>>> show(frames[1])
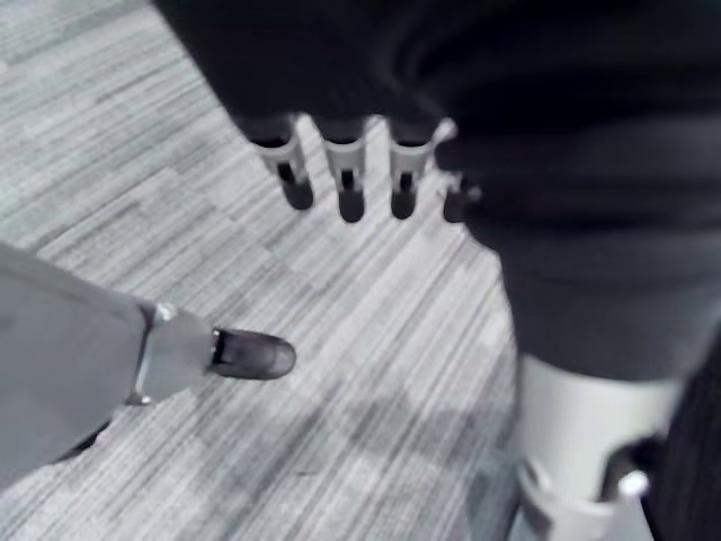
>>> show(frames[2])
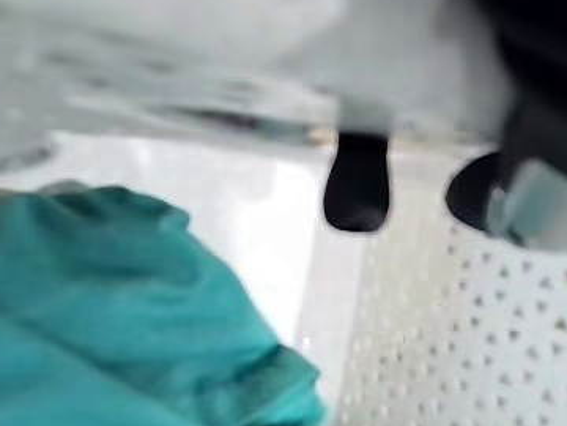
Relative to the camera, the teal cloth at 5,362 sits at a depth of 120mm.
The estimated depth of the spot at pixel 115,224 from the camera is 150mm.
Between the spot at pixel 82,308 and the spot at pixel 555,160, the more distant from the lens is the spot at pixel 82,308.
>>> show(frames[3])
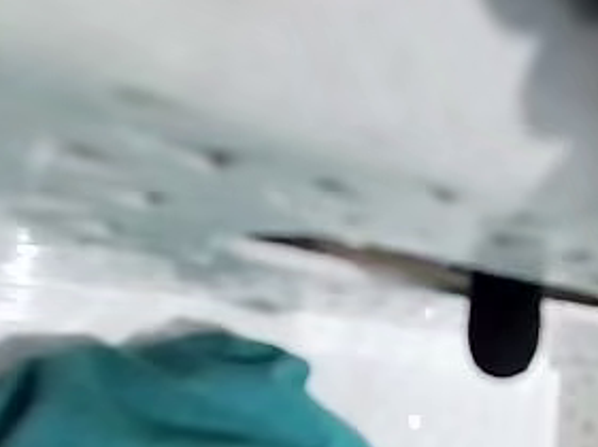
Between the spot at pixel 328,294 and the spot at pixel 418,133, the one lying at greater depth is the spot at pixel 328,294.
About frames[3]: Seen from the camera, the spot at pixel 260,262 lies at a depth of 117mm.
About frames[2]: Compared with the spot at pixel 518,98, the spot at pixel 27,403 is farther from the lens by 61mm.
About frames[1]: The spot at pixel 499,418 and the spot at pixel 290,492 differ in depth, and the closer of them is the spot at pixel 290,492.
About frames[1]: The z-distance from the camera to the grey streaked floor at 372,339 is 568mm.
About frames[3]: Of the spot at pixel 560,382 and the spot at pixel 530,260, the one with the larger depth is the spot at pixel 560,382.
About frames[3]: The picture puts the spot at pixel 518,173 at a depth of 58mm.
